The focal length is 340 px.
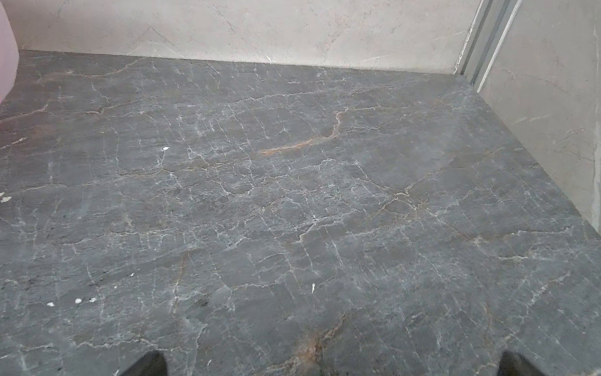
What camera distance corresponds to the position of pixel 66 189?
0.270 m

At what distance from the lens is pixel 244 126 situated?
0.339m

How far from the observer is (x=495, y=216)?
0.920 feet

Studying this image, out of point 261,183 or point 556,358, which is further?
point 261,183

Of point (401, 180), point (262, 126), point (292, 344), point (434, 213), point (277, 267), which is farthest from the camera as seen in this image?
point (262, 126)

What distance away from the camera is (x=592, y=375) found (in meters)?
0.195

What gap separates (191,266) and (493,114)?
37.7cm

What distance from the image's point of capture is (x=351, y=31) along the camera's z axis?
1.478 feet

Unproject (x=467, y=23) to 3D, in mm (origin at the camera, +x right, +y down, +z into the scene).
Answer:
(243, -224, 456)

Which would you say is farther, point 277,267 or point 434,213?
point 434,213

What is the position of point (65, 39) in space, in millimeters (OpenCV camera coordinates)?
(-277, -167, 428)

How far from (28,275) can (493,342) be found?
0.289 meters

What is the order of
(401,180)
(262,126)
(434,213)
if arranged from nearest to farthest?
(434,213) < (401,180) < (262,126)

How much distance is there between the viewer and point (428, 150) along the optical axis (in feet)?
1.104

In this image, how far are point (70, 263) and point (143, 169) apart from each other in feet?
0.279

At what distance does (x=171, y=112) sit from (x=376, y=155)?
0.670ft

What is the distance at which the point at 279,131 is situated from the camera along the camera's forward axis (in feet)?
1.112

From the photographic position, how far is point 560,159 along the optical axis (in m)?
0.373

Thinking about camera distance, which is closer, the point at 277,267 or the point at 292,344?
the point at 292,344

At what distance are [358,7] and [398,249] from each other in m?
0.321

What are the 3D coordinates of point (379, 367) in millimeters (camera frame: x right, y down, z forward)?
(46, 97, 195)

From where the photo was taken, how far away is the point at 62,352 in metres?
0.195

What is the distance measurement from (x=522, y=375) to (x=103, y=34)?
0.502m
